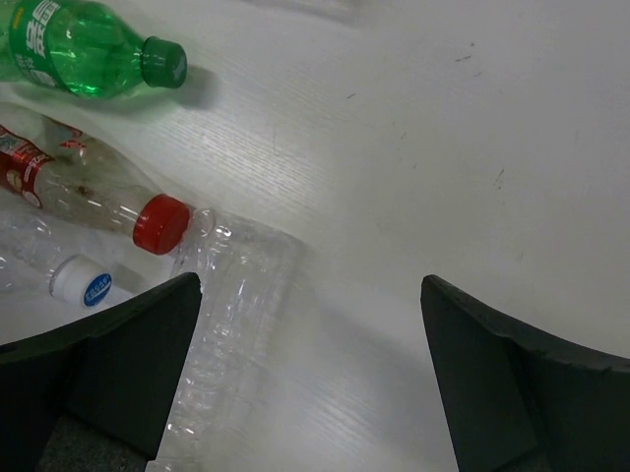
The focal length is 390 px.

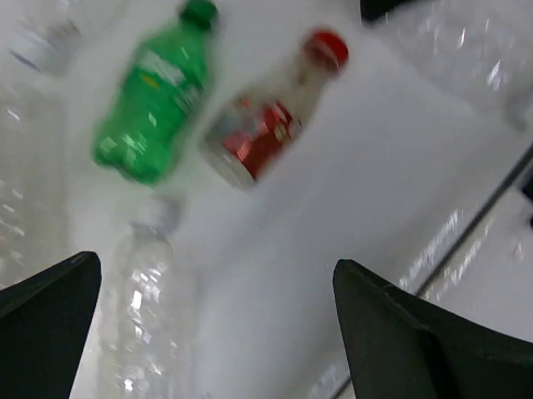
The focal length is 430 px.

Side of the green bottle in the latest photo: left.
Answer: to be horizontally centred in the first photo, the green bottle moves right.
